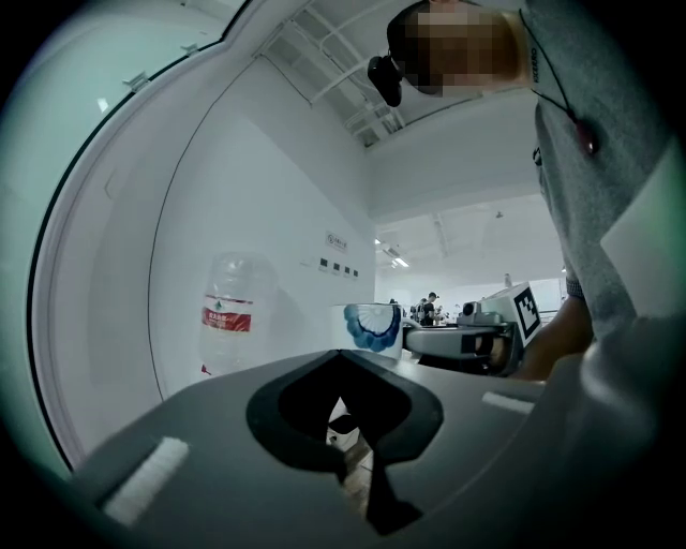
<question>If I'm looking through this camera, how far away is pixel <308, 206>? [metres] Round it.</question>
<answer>roughly 1.02 metres</answer>
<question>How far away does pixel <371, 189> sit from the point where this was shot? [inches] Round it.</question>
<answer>roughly 72 inches</answer>
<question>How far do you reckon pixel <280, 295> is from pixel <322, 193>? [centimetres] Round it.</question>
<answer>roughly 81 centimetres</answer>
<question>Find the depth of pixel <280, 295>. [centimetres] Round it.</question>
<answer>roughly 81 centimetres</answer>
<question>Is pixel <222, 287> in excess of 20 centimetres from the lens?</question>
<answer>yes</answer>
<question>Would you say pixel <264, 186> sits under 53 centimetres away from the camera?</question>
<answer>no</answer>
